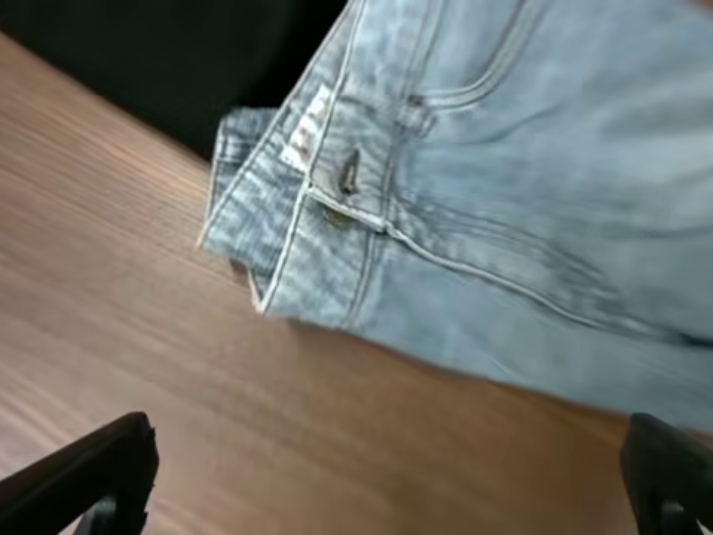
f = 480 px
Which is further into the scene, the spot at (104, 442) or the spot at (79, 34)?
A. the spot at (104, 442)
B. the spot at (79, 34)
B. the spot at (79, 34)
Give the depth of the spot at (505, 278) relative to the camera.
A. 232 millimetres
B. 120 millimetres
C. 452 millimetres
A. 232 millimetres
What's the distance to the spot at (437, 387) from the camera position?
A. 150 millimetres
B. 255 millimetres
B. 255 millimetres
What's the distance to the spot at (320, 363) from the camera position?
A. 402 millimetres
B. 260 millimetres
C. 168 millimetres
B. 260 millimetres
Length of the straight line joining the spot at (336, 55) and the spot at (505, 278)?
A. 145 millimetres
B. 92 millimetres
A. 145 millimetres
